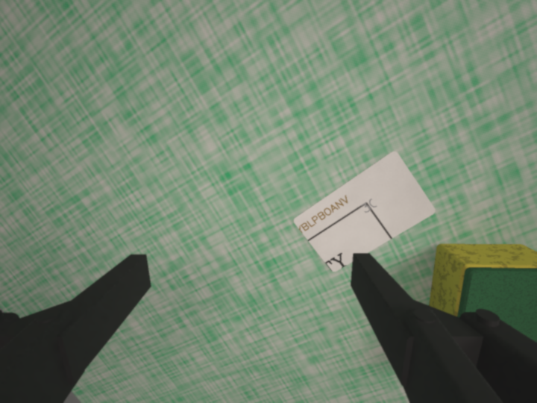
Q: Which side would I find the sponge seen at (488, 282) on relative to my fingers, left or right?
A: I'm going with right.
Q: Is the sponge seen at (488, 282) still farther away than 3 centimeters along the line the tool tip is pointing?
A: Yes.
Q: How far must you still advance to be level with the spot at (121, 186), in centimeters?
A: 10.5 centimeters in the pointing direction.
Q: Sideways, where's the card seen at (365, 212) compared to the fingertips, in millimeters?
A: Something like 76 millimeters to the right.
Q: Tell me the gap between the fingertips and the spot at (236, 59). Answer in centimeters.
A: Around 14.0 centimeters to the spot at (236, 59).
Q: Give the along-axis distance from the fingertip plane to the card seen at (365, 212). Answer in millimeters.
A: Estimated 86 millimeters.
